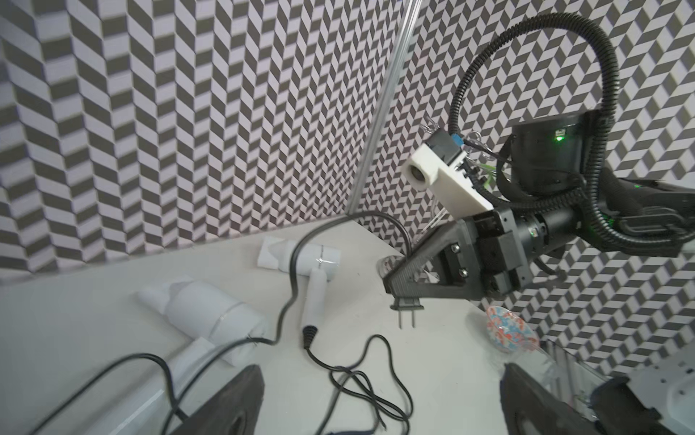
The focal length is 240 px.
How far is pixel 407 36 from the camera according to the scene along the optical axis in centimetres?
71.0

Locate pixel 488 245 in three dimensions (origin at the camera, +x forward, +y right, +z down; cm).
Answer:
(19.9, 9.9, 1.0)

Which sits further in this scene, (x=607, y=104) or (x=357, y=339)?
(x=357, y=339)

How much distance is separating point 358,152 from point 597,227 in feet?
2.477

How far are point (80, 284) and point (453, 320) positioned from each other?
2.203 ft

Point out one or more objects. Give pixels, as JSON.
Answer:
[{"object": "plug", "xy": [408, 303]}]

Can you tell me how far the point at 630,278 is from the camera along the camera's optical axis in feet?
1.730

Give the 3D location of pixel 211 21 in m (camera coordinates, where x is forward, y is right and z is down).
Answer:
(0.383, -0.245, -0.312)

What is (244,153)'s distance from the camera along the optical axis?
0.525 metres

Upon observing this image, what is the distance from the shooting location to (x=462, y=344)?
0.523 m

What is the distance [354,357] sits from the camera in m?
0.406

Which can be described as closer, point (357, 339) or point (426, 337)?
point (357, 339)

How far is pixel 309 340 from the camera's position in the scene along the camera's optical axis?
0.385m

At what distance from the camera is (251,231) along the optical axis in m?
0.628

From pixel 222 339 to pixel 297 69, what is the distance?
1.699ft

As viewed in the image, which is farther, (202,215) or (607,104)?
(202,215)

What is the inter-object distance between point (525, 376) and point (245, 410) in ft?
0.307

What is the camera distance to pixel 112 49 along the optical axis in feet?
1.034
